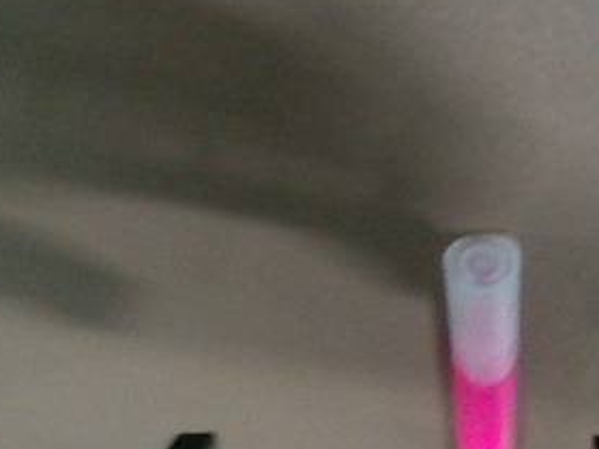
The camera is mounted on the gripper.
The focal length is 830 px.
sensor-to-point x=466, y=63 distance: 13.3 centimetres
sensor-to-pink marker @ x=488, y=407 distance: 19.7 centimetres
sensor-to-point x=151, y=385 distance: 20.4 centimetres
